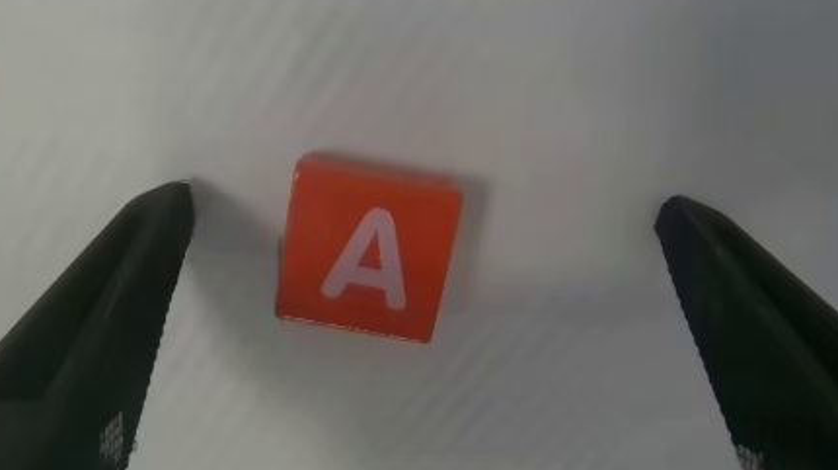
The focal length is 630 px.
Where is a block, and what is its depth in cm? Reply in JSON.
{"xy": [373, 213], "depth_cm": 11.1}
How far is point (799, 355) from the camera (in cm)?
8.5
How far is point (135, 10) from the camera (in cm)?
11.8
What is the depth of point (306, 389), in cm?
13.8
